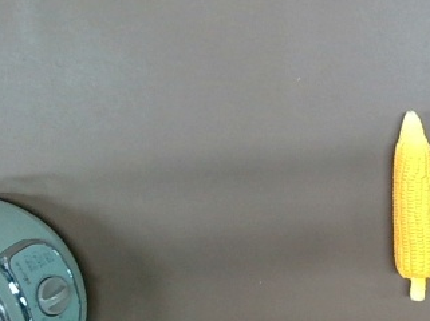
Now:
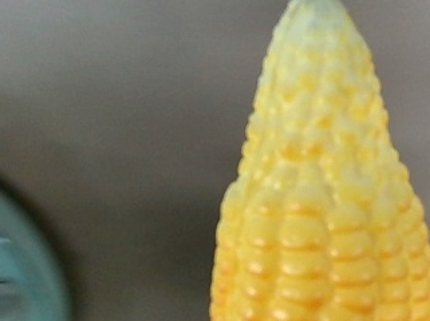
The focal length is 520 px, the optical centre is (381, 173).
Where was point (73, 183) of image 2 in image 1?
[101, 225]
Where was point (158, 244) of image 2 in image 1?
[152, 262]
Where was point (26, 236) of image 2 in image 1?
[70, 258]
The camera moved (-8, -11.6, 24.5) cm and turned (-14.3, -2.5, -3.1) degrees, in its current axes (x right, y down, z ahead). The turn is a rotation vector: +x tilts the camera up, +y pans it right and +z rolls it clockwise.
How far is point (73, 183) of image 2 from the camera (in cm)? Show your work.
Match in image 1: (101, 225)
Lens distortion: small
With the camera's turn undone = (101, 225) rotated by (14.3, 2.5, 3.1) degrees = (128, 80)
Shift in y = 80 - 183 = -103 px
Pixels from centre = 80 - 173 = -93 px
Depth = (focal length * move down - pixels from centre * move ahead) / shift = (520 * (-11.6) - (-93) * 24.5) / (-103) = (-6032 - (-2278.5)) / (-103) = -3753.5 / (-103) = 36.4 cm
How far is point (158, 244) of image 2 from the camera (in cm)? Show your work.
Match in image 1: (152, 262)
Lens distortion: small
With the camera's turn undone = (152, 262) rotated by (14.3, 2.5, 3.1) degrees = (180, 119)
Shift in y = 119 - 244 = -125 px
Pixels from centre = 119 - 173 = -54 px
Depth = (focal length * move down - pixels from centre * move ahead) / shift = (520 * (-11.6) - (-54) * 24.5) / (-125) = (-6032 - (-1323)) / (-125) = -4709 / (-125) = 37.7 cm
